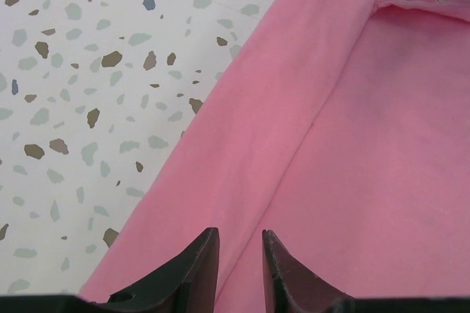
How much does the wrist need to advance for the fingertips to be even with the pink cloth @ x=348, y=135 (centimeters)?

14.1 cm

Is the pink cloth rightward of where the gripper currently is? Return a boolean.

true

